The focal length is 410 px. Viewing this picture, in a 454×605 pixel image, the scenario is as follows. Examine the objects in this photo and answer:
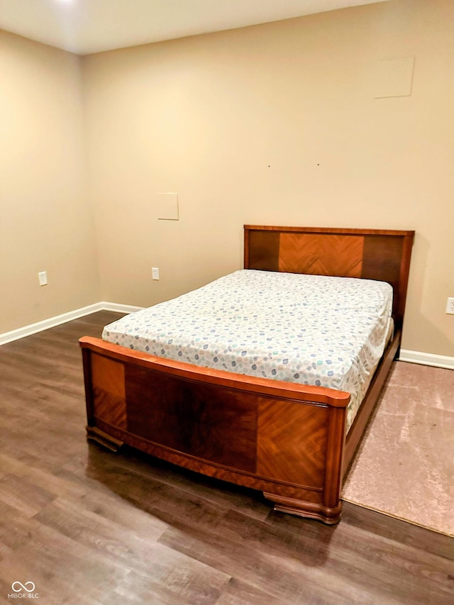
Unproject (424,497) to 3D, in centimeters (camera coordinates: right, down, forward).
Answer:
(79, 78, 166)

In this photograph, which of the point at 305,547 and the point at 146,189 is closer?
the point at 305,547

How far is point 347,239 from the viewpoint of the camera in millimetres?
3010

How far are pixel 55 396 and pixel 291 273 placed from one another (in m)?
1.87

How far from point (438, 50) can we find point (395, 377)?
208 cm

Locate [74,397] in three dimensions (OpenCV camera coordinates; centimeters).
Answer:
(-92, 57, 249)

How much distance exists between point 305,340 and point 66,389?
164cm

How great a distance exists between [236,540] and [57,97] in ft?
12.2

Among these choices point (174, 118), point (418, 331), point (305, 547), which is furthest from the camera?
point (174, 118)

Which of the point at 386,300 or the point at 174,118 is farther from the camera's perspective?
the point at 174,118

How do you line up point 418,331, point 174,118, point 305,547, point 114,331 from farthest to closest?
point 174,118
point 418,331
point 114,331
point 305,547

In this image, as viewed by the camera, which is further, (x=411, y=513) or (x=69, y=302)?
(x=69, y=302)

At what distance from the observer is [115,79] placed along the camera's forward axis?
3670mm

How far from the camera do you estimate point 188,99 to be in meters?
3.40

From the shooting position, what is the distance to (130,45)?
3.46m

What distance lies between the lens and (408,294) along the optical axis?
9.61ft

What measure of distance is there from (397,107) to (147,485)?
2.71 meters

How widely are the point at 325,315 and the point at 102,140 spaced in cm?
294

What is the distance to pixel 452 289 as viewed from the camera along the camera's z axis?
2.80 meters

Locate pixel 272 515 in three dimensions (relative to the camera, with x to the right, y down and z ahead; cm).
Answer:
(17, 82, 158)

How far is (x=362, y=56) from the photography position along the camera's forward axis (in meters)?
2.75

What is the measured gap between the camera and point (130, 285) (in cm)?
414

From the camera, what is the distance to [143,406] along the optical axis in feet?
5.90
